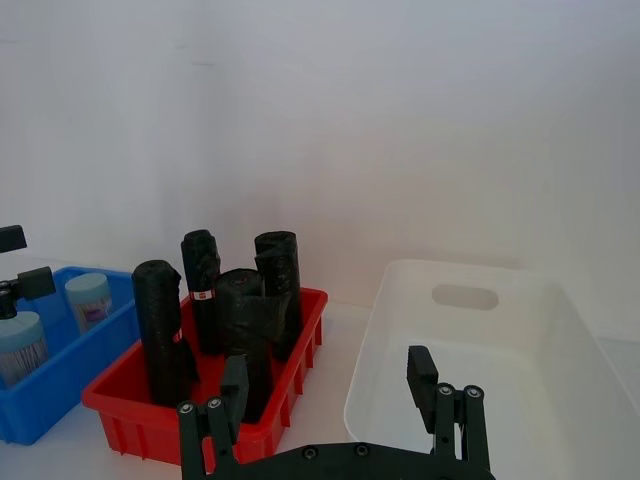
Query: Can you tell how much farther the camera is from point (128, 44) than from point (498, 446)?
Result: Close to 20 cm.
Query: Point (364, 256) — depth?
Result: I'd say 59 cm.
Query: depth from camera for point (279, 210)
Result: The depth is 60 cm.
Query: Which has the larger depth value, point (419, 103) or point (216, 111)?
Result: Point (216, 111) is farther.
